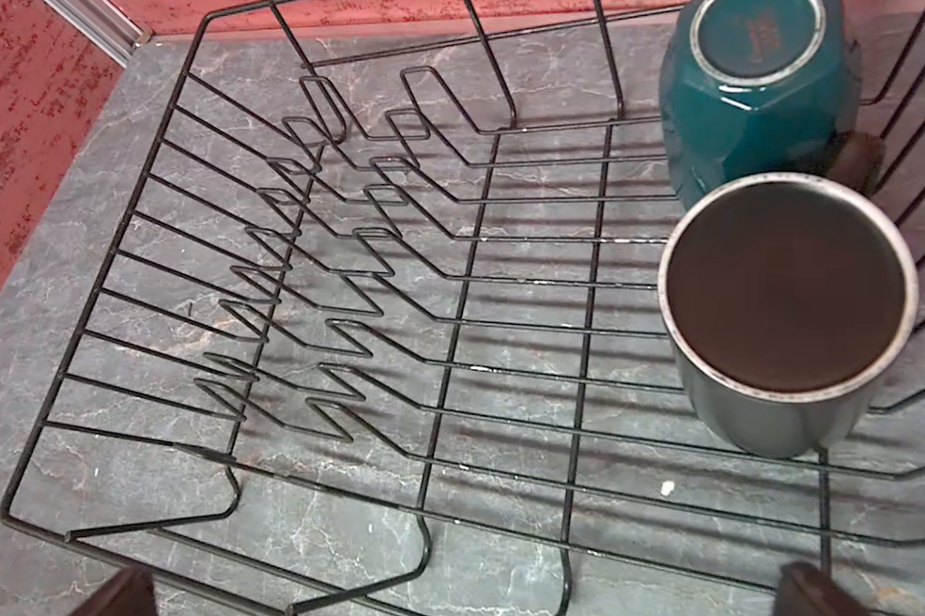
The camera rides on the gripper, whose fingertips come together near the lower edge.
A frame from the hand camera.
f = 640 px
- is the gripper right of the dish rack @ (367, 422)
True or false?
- True.
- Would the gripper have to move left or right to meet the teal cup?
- Right.
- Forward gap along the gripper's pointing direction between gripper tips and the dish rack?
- 25.0cm.
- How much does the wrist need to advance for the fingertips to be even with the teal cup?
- 17.8cm.
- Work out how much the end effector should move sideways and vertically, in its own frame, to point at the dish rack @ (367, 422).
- 5.1cm to the left, 18.7cm down.
